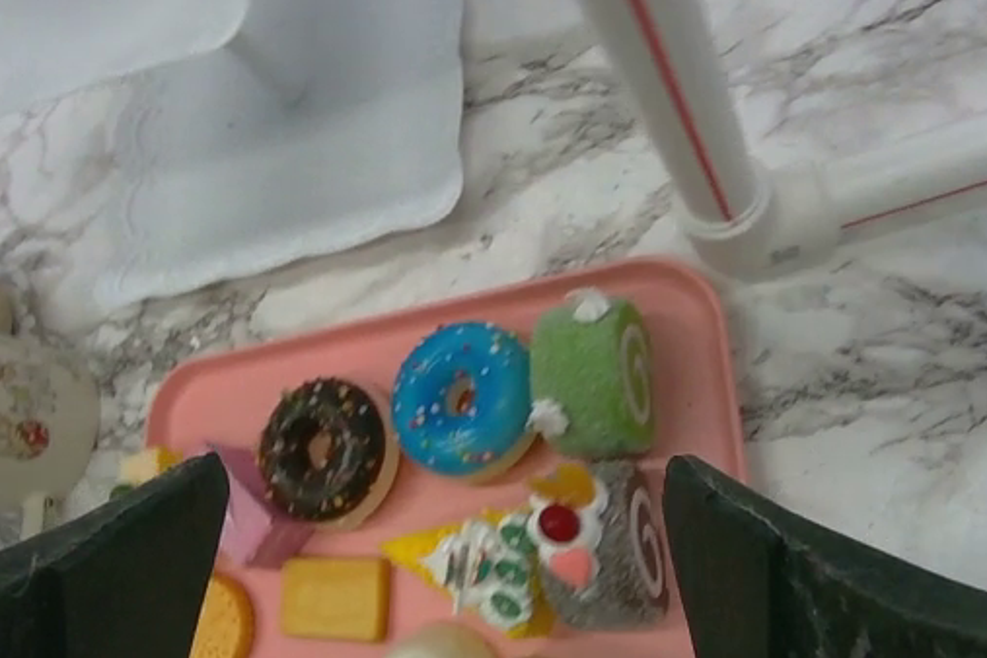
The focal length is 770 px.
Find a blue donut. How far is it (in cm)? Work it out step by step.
Position in the image: (460, 388)
Opposite edges: (461, 324), (461, 475)
Size in the image = 475 − 324 = 151 px
True size ≈ 6.3 cm
Depth = focal length × true size ÷ size in the image = 770 × 6.3 ÷ 151 = 32.1 cm
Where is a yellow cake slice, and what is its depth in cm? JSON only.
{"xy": [477, 559], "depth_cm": 27.9}
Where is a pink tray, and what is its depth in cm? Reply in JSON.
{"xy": [219, 398], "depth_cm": 41.1}
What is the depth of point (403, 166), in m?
0.391
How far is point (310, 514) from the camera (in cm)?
33.3
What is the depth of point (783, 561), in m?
0.097
